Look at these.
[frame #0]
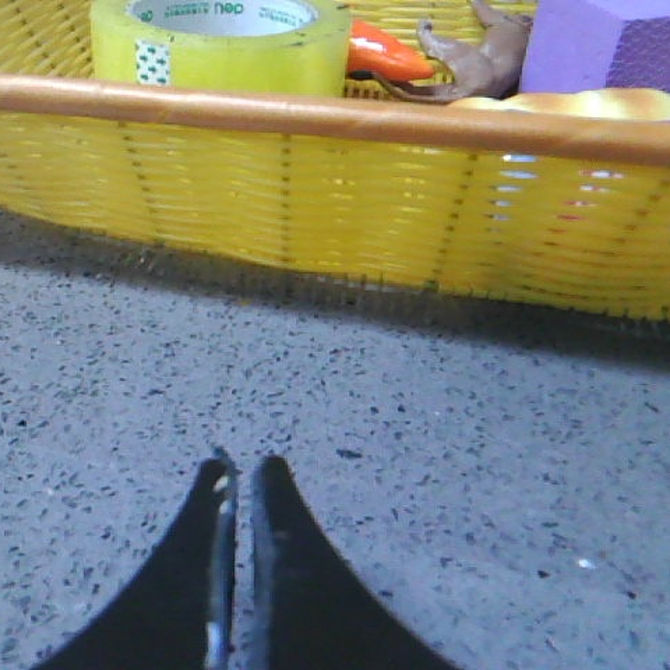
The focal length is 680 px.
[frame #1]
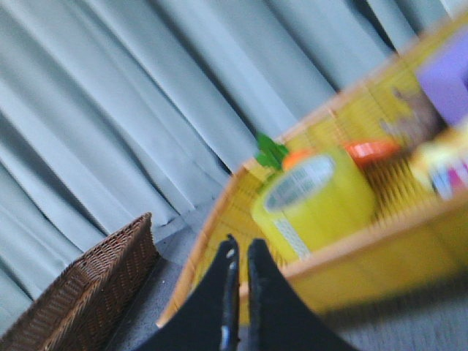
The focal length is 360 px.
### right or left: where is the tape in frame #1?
right

